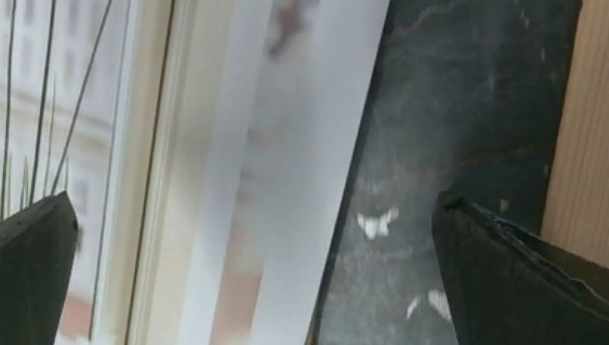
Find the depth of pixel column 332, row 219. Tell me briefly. Its depth is about 16.7cm.
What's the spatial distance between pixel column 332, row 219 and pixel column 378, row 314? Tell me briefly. Roughly 2.7cm in a straight line.
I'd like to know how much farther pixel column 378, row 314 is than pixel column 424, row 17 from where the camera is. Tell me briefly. Looks like 2.3cm.
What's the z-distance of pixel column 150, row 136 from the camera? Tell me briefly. Looks like 17.8cm.
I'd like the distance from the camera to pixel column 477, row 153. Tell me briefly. 15.1cm.
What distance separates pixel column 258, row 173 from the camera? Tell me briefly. Depth: 16.9cm.
